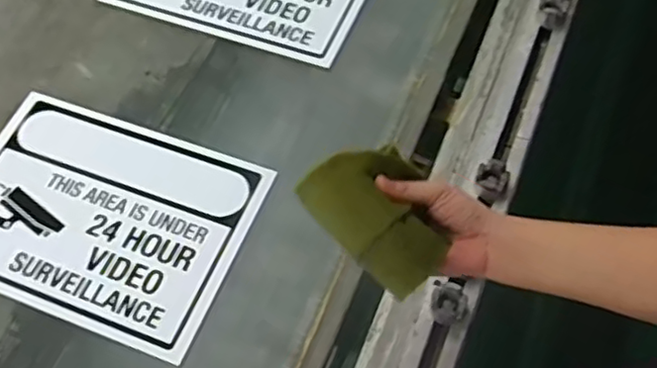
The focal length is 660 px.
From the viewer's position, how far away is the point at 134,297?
0.733 m

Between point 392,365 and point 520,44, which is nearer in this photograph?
point 392,365

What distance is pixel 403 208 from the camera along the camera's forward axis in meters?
0.488

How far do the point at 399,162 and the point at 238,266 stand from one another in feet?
0.948

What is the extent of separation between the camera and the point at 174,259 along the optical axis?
29.63 inches

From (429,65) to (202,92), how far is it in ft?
0.981

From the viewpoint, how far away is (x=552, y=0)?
32.92 inches

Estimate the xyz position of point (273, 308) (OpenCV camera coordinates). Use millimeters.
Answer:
(-60, 134, 705)

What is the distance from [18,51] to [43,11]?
77 millimetres

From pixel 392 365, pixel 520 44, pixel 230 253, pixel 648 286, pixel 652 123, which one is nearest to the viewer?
pixel 648 286

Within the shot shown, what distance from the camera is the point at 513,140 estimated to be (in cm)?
78.0

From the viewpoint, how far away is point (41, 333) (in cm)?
72.0

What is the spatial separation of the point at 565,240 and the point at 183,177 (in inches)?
18.80

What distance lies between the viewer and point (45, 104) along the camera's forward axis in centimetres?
87.4

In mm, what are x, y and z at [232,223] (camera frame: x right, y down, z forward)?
(-112, 46, 769)

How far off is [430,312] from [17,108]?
1.972 ft

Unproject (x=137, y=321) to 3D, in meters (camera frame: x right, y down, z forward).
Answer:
(-0.209, 0.150, 0.719)

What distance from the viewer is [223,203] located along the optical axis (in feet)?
2.569

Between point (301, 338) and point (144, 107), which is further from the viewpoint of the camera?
point (144, 107)

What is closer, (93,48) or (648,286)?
(648,286)

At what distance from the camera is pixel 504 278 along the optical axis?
50.2 centimetres

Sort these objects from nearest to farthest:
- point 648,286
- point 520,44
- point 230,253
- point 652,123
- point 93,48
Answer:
1. point 648,286
2. point 230,253
3. point 520,44
4. point 93,48
5. point 652,123
